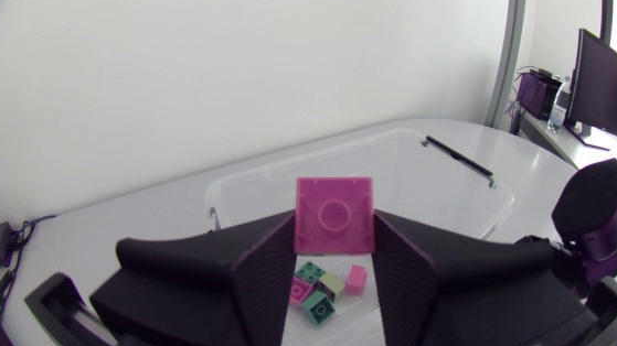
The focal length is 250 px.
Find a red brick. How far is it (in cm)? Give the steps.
Position in the image: (334, 214)
Edge pixels: (333, 177), (333, 253)
Apparent size = 253 − 177 = 76 px
Real size ≈ 3.1 cm
Distance from the camera = focal length × real size ÷ apparent size = 250 × 3.1 ÷ 76 = 10.2 cm
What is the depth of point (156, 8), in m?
0.323
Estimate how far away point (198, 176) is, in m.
0.508
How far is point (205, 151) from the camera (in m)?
0.519
